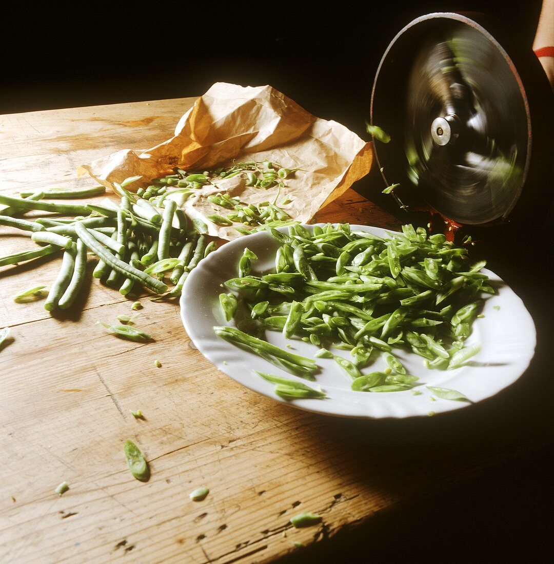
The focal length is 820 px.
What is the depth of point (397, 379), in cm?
58.3
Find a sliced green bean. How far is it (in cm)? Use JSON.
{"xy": [262, 345], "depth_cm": 59.8}
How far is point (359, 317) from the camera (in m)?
0.642
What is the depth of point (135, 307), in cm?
68.3
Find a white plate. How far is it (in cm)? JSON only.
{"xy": [344, 401], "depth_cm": 54.7}
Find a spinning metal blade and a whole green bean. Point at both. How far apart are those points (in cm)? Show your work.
Spinning metal blade: at (466, 127), depth ≈ 66.9 cm
Whole green bean: at (119, 263), depth ≈ 71.9 cm
Gap in the image plane ≈ 31.3 cm
Depth gap = 71.9 − 66.9 = 5.0 cm
Distance = √(gap in the image plane² + depth gap²) = √(31.3² + 5.0²) = 31.7 cm
